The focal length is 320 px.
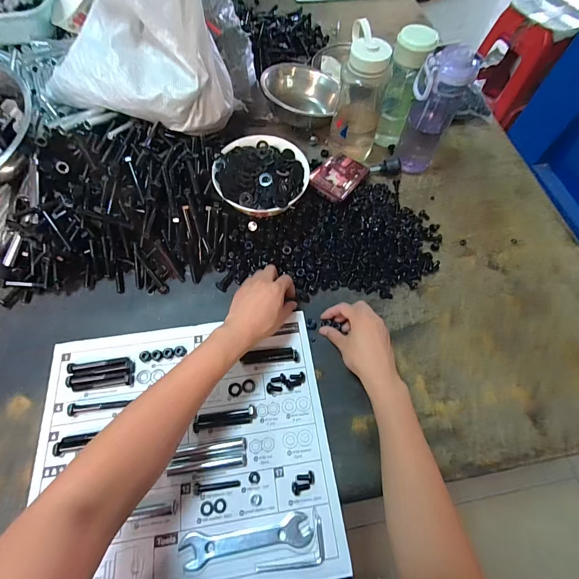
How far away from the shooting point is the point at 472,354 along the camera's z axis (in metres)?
0.495

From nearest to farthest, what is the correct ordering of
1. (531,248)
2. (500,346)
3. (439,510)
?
(439,510) → (500,346) → (531,248)

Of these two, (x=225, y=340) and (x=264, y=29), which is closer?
(x=225, y=340)

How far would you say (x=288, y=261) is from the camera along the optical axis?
1.729ft

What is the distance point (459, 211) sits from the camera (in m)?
0.623

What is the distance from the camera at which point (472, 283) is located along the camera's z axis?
21.84 inches

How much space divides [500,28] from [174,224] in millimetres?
1926

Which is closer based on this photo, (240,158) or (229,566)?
(229,566)

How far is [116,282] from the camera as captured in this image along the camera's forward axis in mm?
540

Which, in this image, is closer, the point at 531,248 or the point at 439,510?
the point at 439,510

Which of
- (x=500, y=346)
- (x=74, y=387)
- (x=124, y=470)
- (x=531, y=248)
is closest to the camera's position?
(x=124, y=470)

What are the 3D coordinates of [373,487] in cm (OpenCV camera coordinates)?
(10.8, 25.4, 41.0)

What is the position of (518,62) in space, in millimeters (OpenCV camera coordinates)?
(1106, -1099, 1543)

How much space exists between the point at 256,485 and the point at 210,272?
1.081 ft

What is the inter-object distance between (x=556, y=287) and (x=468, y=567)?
1.538ft

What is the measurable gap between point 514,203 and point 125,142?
72.8 cm

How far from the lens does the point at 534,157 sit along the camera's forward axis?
1.542 meters

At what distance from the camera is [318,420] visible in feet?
1.459

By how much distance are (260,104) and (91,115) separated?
32.6cm

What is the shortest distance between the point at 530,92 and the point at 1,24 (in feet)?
6.782

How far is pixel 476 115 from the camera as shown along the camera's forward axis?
2.338ft

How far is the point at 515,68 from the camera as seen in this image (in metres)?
1.576

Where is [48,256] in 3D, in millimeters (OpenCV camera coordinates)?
(-369, -50, 489)
